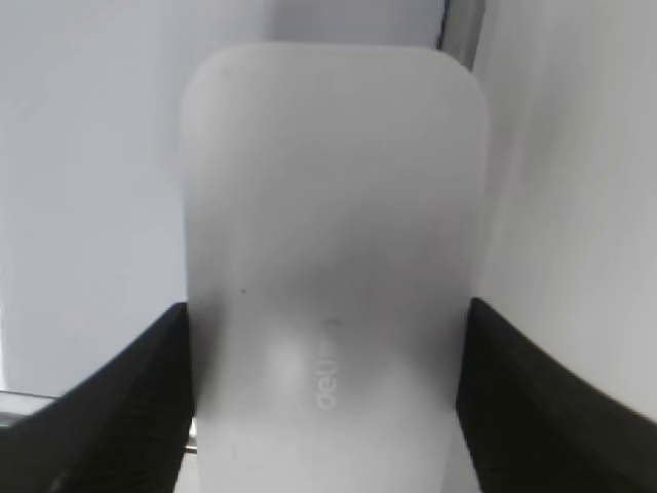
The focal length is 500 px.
The picture puts the spot at (49, 459) at a depth of 6 centimetres.
The z-distance from the camera to the spot at (266, 438) is 11 centimetres.
Judging by eye, the spot at (489, 391) is 10 centimetres from the camera.
Seen from the camera, the spot at (60, 387) lies at a depth of 22 centimetres.
Of the pair the spot at (630, 301) and the spot at (361, 21), the one farther out is the spot at (630, 301).
The picture puts the spot at (376, 376) at a depth of 11 centimetres.
Between the spot at (60, 387) and the spot at (266, 438), the distance is 15 centimetres.
